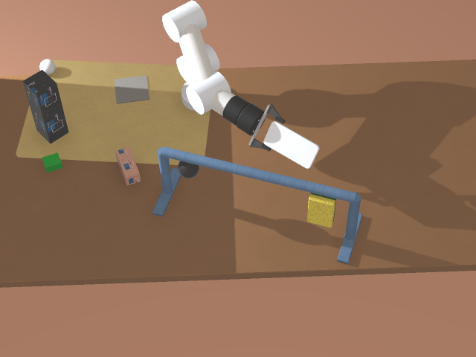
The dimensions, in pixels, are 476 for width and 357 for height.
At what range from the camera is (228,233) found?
249.7 centimetres

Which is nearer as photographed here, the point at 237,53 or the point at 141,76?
the point at 141,76

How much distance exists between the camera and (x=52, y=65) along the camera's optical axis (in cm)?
283.1

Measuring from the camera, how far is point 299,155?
2464 mm

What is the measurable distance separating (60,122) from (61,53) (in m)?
1.24

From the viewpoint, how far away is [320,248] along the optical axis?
8.089 ft

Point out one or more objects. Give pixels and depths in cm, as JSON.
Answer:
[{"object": "ball", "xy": [47, 66], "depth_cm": 282.3}, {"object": "phone", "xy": [291, 144], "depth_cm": 246.7}]

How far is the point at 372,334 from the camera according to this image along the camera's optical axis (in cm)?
304.5

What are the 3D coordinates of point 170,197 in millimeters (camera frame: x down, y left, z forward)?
(52, 183, 2562)

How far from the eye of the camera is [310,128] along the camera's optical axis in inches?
106.82

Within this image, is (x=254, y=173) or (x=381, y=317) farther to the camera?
(x=381, y=317)

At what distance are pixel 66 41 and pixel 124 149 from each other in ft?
4.60

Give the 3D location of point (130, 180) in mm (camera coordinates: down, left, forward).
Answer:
(5, 294, 2585)

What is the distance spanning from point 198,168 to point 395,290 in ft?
3.34

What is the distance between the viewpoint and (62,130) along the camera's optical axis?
269.1cm

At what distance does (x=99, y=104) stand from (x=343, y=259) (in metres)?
0.88

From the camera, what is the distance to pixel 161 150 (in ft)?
8.00

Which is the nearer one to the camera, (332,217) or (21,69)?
(332,217)
